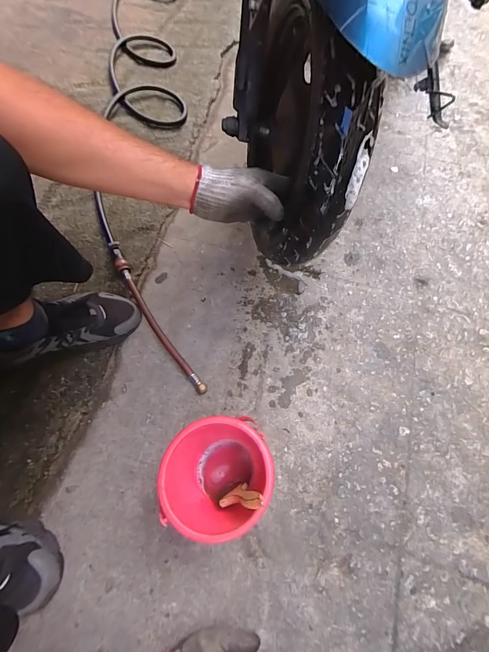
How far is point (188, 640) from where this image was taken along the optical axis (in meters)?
0.439

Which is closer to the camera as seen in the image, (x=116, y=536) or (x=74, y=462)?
(x=116, y=536)

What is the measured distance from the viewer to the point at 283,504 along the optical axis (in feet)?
1.678

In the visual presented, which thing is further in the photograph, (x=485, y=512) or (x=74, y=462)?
(x=74, y=462)

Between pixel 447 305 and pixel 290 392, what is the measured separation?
390 mm

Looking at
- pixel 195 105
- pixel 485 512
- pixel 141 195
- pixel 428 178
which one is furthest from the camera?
pixel 195 105

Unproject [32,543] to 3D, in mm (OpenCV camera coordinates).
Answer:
(-319, 336, 502)

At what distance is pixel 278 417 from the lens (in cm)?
56.4

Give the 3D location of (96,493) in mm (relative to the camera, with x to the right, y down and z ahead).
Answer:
(-248, 289, 552)

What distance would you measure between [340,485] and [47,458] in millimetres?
513

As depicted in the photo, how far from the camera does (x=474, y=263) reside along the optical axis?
0.669 meters

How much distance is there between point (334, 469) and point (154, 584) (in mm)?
332

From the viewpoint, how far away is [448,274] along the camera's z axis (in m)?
0.660

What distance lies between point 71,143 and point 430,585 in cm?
75.7

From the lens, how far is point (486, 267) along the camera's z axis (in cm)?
66.1

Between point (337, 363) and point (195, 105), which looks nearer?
point (337, 363)

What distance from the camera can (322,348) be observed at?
0.612m

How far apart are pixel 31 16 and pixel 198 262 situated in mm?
951

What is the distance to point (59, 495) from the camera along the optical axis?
55.9 cm

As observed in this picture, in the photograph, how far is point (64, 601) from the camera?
0.494 m

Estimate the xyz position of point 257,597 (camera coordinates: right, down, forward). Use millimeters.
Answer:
(25, 421, 471)

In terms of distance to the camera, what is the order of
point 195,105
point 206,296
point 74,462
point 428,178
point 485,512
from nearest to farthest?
point 485,512, point 74,462, point 206,296, point 428,178, point 195,105

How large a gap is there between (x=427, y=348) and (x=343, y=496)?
1.076 feet
